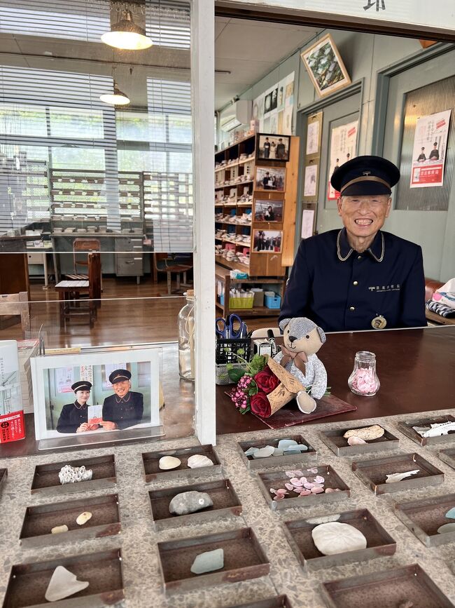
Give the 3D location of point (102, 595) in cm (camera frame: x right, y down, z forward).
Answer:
(-15, 36, 56)

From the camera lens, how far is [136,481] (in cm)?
82

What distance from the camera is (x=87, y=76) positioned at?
862 mm

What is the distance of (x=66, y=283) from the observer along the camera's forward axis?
146 inches

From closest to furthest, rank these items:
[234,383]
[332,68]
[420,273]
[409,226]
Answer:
[234,383]
[420,273]
[409,226]
[332,68]

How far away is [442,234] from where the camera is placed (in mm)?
3465

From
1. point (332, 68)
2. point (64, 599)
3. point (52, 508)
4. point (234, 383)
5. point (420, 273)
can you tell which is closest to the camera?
point (64, 599)

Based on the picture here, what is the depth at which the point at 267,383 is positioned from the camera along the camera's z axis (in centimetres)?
107

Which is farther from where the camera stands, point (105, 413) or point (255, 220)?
point (255, 220)

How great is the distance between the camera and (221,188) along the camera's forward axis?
730 centimetres

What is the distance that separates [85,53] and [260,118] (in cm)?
694

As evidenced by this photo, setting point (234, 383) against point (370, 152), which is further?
point (370, 152)

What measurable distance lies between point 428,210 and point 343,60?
1.98 m

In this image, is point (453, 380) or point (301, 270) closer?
point (453, 380)

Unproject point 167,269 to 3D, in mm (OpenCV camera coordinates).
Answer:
(-213, -122, 1615)

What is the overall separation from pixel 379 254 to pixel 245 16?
1.24 meters

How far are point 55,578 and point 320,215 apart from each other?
5.10 metres

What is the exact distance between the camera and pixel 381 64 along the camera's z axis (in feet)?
12.8

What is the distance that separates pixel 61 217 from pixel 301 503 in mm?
685

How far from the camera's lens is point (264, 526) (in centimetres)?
71

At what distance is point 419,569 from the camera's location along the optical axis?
0.62m

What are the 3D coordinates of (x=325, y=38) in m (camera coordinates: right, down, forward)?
(0.97, -2.60, 4.46)

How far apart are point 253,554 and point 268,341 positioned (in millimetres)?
793
